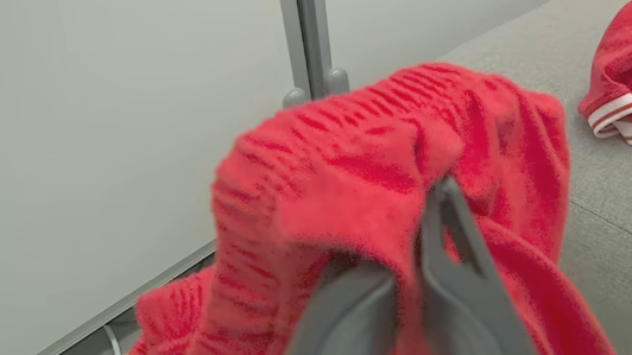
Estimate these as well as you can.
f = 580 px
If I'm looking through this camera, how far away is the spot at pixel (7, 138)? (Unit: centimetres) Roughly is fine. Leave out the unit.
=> 62
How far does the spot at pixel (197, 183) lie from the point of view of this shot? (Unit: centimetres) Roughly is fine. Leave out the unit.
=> 79
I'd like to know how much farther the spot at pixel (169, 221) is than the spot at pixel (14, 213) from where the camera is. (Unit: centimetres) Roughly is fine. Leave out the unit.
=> 13
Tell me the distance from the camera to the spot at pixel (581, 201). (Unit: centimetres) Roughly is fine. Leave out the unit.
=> 42
